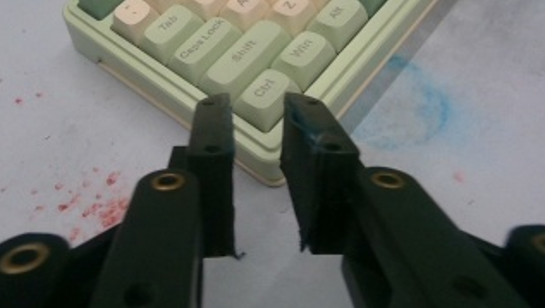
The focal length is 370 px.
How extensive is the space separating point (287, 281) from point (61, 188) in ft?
0.362

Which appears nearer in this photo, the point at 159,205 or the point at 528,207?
the point at 159,205

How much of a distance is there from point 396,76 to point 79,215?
0.504 ft

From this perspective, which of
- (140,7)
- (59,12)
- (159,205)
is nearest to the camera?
(159,205)

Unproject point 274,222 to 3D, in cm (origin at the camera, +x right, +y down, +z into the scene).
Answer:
(0.0, 2.7, 14.8)

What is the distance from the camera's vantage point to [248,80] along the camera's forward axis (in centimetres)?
14.8

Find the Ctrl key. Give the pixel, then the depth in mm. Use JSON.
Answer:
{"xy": [267, 97], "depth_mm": 140}

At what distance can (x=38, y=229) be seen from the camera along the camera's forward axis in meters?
0.155

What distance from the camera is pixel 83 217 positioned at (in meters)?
0.156

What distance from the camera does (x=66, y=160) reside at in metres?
0.170

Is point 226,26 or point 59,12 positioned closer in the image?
point 226,26

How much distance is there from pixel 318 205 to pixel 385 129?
0.289ft

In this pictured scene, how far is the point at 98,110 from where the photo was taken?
0.599ft

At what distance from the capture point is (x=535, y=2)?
0.601 ft

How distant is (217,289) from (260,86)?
0.078 meters

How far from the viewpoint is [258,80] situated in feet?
0.476

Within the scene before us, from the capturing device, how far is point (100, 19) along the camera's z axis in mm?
171

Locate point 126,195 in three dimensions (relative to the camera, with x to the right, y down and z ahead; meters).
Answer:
(-0.064, 0.018, 0.159)
